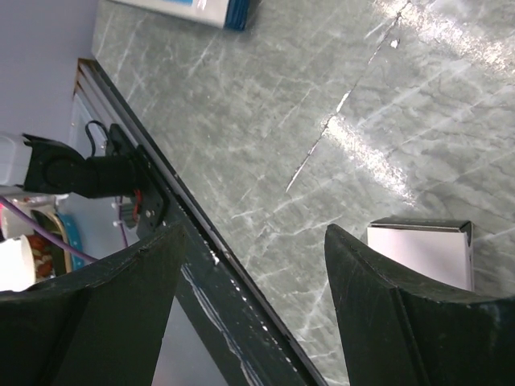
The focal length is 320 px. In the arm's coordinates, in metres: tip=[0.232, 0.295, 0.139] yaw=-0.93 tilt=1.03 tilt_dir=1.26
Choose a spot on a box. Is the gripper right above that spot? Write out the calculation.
Box: at (433, 248)
Spot straight below the gripper: (373, 203)
Offset right in the picture ≈ 0.053 m
Offset up in the picture ≈ -0.018 m
Picture right, in the arm's axes = (cos(yaw), sin(yaw)) = (cos(-0.93), sin(-0.93)) = (0.598, -0.802)
Picture up, in the arm's axes = (-sin(yaw), cos(yaw)) = (0.802, 0.598)
Move = offset right × picture right + offset up × picture up = 0.053 × (0.598, -0.802) + (-0.018) × (0.802, 0.598) = (0.017, -0.053) m
Goal = tip + move = (0.232, 0.295) + (0.017, -0.053) = (0.249, 0.242) m
Distance to move = √(0.017² + (-0.053)²) = 0.056 m
Lined up (within 0.02 m)? 0.056 ≥ 0.02, so no
